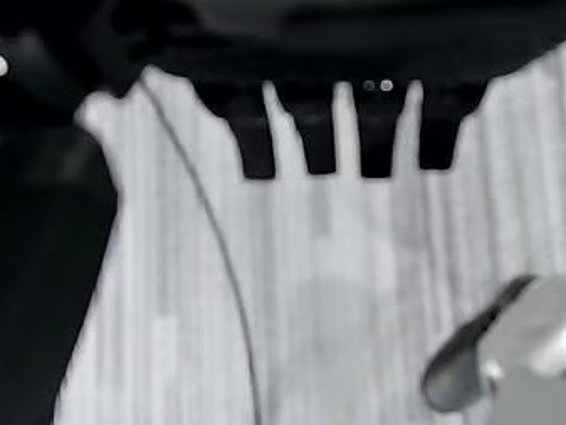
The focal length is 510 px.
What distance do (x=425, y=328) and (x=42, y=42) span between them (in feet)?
2.013

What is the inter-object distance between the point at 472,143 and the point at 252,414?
1.456 feet

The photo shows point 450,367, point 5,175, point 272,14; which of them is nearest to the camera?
point 272,14

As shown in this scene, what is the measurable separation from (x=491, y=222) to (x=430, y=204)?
0.080m

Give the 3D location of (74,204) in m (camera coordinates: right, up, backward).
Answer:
(-0.031, 0.001, -0.084)

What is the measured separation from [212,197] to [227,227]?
0.155ft

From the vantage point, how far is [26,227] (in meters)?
0.085

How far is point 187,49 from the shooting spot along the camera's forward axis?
0.237 feet

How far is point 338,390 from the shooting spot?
638 millimetres

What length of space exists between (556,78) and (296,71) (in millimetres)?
663

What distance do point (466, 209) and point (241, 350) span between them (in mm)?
340

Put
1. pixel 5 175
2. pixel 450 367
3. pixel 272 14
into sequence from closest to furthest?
pixel 272 14 < pixel 5 175 < pixel 450 367

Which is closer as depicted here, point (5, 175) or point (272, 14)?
point (272, 14)

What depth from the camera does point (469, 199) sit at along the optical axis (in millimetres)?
623

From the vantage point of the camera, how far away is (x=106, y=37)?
0.068 m

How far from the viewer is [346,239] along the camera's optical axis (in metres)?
0.652

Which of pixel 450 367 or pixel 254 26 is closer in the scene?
pixel 254 26

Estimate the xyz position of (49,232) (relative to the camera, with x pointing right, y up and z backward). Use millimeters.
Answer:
(-36, -3, -87)

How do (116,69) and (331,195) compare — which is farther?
(331,195)

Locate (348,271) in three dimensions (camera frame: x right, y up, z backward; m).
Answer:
(0.085, -0.075, -0.648)

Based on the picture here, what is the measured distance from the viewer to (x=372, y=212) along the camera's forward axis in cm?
64.8

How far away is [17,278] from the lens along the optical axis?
3.60 inches

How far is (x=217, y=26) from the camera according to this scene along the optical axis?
0.064m
